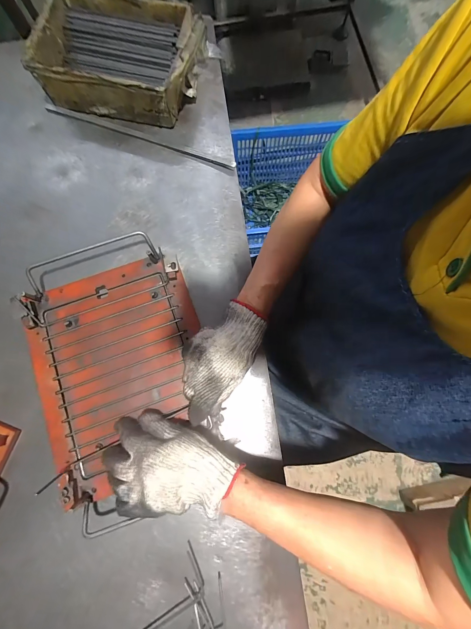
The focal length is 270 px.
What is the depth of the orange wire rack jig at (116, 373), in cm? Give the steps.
Edge pixels: (96, 243), (131, 522)
Real span ~ 39.9 cm
Span in pixels = sqrt((131 - 96)**2 + (522 - 243)**2) = 281 px
Depth = focal length * real span / span in pixels = 270 * 39.9 / 281 = 38.3 cm
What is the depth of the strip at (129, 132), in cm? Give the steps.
Edge pixels: (46, 103), (234, 161)
Real span ~ 35.2 cm
Span in pixels = sqrt((234 - 46)**2 + (161 - 103)**2) = 197 px
Depth = focal length * real span / span in pixels = 270 * 35.2 / 197 = 48.2 cm
